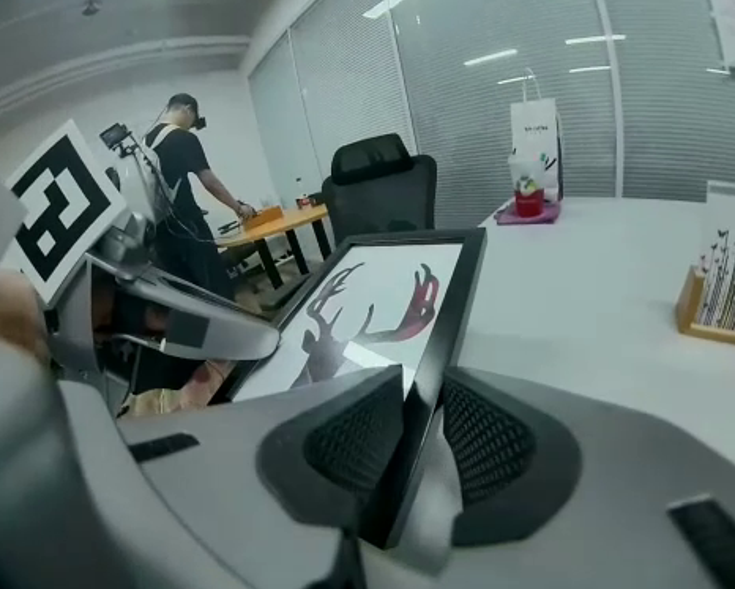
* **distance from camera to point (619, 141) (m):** 0.496
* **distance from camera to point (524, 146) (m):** 0.449
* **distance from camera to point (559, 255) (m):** 0.290
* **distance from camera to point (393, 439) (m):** 0.107
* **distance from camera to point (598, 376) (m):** 0.133
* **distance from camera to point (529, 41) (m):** 0.525
